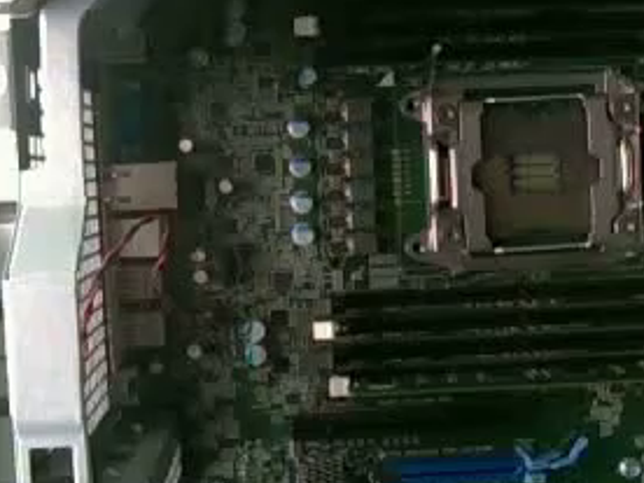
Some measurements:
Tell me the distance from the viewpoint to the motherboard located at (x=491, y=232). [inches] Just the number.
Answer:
14.1
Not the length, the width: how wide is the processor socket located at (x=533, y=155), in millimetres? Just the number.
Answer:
82
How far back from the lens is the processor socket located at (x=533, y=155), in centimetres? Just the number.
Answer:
35.9
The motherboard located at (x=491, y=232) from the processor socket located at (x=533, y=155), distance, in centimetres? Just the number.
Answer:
3.4
